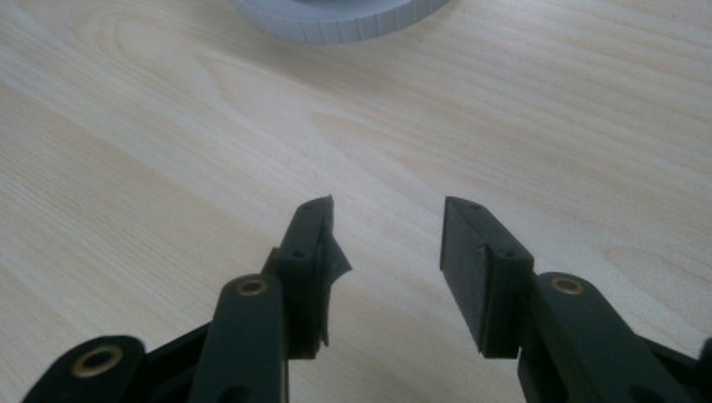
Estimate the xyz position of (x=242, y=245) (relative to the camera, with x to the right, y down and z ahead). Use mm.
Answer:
(-52, 21, 168)

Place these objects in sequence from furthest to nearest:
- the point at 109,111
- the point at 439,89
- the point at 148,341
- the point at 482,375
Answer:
the point at 109,111 > the point at 439,89 > the point at 148,341 > the point at 482,375

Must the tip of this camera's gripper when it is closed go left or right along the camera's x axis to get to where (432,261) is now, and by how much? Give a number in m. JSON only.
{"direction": "right", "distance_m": 0.024}

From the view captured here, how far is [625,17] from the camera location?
0.593ft

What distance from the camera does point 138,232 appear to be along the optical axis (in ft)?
0.585

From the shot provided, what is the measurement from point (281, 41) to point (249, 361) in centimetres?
19.3

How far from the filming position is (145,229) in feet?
0.585

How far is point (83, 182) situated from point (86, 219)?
0.023 meters

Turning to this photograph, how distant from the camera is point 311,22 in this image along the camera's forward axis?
0.192m

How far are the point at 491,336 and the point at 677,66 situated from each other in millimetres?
177

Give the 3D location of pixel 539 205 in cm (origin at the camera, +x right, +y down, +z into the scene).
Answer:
(7.9, 0.2, 15.6)

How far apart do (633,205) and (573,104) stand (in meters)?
0.052

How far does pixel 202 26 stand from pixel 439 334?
217 mm

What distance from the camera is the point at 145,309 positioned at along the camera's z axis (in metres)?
0.164

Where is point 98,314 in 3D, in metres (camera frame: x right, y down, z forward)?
(-0.118, 0.052, 0.167)

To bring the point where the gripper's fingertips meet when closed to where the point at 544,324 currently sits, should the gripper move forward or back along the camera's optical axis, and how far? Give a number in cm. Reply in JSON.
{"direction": "back", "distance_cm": 4.8}

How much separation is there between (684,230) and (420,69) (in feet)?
0.437

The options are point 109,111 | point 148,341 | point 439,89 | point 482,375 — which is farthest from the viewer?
point 109,111

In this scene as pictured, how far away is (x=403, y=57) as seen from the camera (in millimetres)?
191

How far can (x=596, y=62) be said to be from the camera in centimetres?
17.5

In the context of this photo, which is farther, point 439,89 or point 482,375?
point 439,89

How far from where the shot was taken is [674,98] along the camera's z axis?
164 millimetres

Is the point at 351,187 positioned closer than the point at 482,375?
No

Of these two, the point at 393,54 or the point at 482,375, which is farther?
the point at 393,54

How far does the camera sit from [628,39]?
0.177 m

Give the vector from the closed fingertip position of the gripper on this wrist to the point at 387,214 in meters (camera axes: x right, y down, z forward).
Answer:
(0.005, -0.001, 0.051)

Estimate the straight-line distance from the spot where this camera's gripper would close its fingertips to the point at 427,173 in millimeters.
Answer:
63
